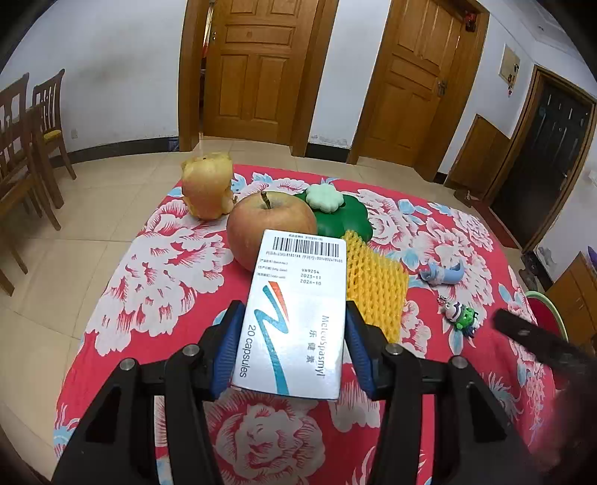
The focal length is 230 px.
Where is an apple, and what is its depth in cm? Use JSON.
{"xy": [262, 211], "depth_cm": 15.8}
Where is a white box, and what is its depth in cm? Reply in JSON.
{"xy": [291, 344], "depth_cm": 9.8}
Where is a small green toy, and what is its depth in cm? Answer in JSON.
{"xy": [461, 315], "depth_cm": 17.1}
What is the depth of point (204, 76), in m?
1.41
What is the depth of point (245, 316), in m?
0.10
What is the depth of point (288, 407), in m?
0.12
